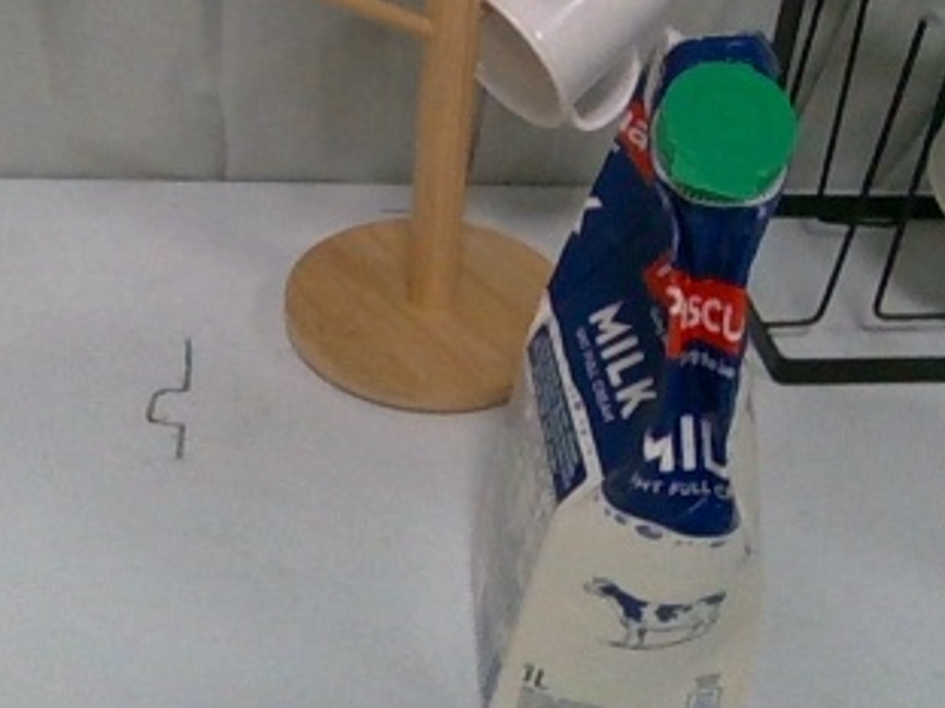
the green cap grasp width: 3.0 cm
